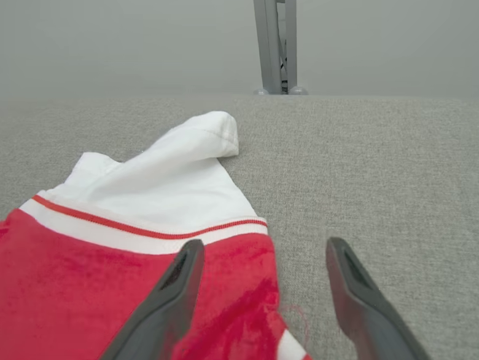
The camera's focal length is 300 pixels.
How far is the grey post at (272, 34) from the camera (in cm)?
51.0
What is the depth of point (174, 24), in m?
0.525
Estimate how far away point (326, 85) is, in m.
0.567
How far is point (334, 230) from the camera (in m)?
0.166
